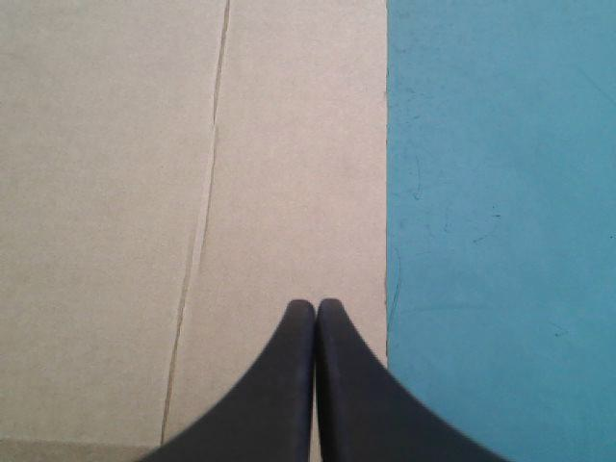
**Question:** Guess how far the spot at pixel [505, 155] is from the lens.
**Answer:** Approx. 0.264 metres

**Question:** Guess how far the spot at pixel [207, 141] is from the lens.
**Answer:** Approx. 0.268 metres

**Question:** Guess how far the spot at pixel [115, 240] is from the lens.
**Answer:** Approx. 0.246 metres

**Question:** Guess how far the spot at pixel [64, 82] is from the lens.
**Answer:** Approx. 0.281 metres

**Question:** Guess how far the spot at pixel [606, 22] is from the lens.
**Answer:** Approx. 0.294 metres

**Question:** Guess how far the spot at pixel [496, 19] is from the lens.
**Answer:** Approx. 0.297 metres

